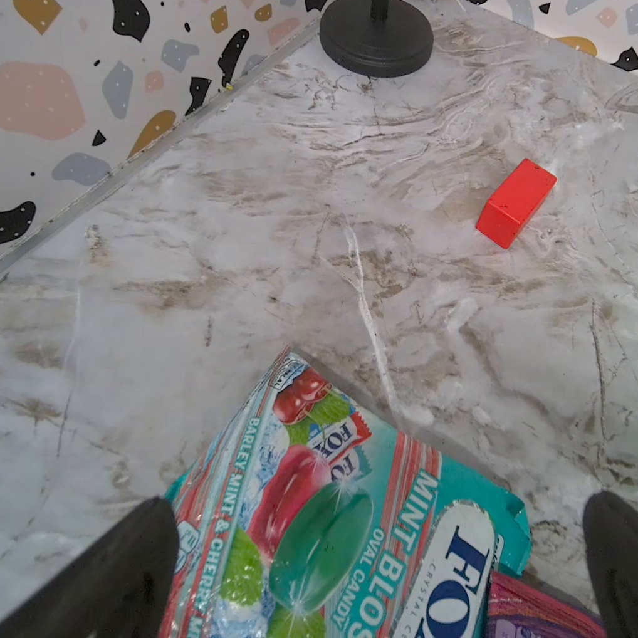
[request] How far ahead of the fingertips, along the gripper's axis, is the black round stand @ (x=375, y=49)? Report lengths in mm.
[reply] about 365 mm
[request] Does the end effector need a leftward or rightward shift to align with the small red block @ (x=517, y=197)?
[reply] right
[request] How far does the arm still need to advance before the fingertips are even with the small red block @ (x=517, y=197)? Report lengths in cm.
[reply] about 22.2 cm
